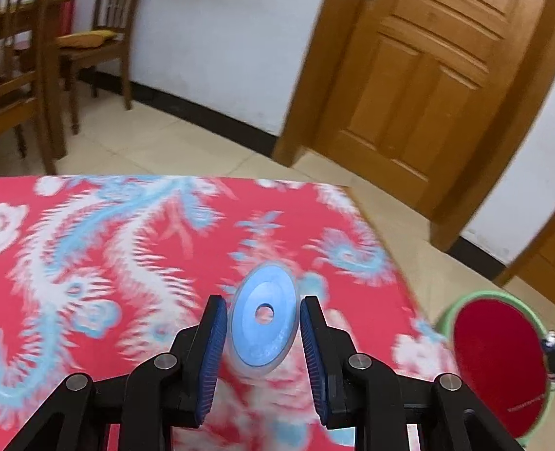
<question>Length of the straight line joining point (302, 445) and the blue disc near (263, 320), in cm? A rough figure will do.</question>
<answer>13 cm</answer>
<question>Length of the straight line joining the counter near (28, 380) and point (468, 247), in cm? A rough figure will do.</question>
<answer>159 cm</answer>
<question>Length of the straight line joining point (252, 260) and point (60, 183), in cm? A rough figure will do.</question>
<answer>24 cm</answer>
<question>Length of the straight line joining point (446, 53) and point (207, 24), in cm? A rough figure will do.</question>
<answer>113 cm</answer>
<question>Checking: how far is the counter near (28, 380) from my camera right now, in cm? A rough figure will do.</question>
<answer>14 cm</answer>
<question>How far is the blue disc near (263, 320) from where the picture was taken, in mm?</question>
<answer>123 mm</answer>
